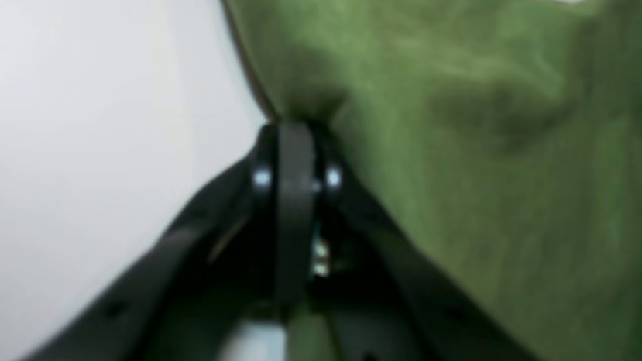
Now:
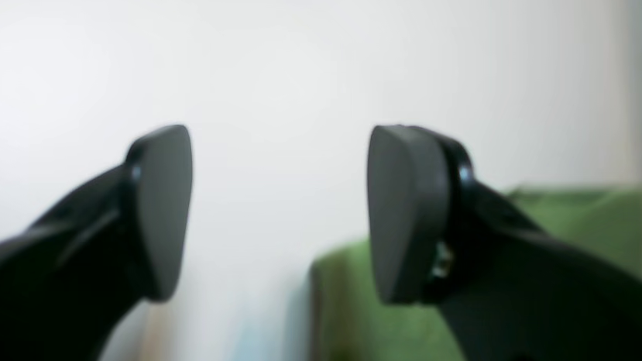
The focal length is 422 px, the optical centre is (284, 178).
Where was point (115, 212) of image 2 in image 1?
on the gripper
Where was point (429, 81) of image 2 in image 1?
out of view
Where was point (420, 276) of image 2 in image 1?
on the gripper
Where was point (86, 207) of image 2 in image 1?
on the gripper
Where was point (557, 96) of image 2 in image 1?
out of view
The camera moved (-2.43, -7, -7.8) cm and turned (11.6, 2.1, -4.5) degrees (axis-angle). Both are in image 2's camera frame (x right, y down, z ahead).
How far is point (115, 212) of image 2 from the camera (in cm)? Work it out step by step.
Match in image 1: it moves with the camera, so can't triangulate
Estimated depth ≈ 8.1 cm
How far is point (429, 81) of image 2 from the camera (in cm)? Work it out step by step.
Match in image 1: out of view, so can't triangulate
Estimated depth ≈ 24.1 cm
